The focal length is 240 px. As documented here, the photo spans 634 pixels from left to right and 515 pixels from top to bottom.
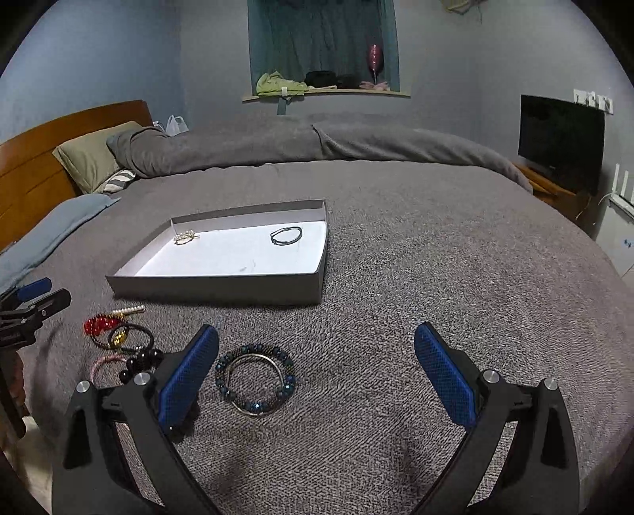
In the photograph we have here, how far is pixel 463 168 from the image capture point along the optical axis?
2.167ft

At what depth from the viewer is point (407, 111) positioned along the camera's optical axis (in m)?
1.951

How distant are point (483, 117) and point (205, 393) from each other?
2882 millimetres

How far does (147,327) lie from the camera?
0.683 feet

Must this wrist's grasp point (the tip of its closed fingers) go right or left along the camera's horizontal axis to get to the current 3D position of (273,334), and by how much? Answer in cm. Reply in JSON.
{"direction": "left", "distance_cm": 3.6}

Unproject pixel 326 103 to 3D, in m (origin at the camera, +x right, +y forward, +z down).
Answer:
(0.120, 1.999, -1.501)

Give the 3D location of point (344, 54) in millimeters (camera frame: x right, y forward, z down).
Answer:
(358, 2076, -2400)

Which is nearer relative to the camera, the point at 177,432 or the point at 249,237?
the point at 177,432

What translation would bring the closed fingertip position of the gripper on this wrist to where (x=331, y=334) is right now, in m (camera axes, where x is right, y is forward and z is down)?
(0.013, 0.064, 0.025)

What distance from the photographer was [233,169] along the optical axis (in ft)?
2.613

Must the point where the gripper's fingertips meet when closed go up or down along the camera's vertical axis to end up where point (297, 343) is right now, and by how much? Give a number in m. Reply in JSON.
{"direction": "down", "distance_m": 0.031}

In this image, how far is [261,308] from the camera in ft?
0.746

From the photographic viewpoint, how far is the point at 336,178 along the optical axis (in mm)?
603

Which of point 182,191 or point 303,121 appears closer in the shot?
point 182,191

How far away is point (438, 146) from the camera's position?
27.72 inches

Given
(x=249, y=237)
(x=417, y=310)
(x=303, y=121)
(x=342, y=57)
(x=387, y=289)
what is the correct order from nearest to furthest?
(x=417, y=310) → (x=387, y=289) → (x=249, y=237) → (x=303, y=121) → (x=342, y=57)

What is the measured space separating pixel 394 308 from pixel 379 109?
7.827ft

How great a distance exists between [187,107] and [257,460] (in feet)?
9.402

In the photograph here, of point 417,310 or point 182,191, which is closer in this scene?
point 417,310

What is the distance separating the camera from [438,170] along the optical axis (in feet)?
2.087

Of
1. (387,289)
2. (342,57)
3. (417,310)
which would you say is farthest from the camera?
(342,57)

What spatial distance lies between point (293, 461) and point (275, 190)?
0.528 meters

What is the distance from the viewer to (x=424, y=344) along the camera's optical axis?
98 millimetres

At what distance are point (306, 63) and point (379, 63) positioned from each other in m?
0.841

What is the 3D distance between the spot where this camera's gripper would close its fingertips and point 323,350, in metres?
0.064

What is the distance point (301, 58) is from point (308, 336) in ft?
10.161

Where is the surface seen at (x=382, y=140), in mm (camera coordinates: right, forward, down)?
(235, 740, -406)
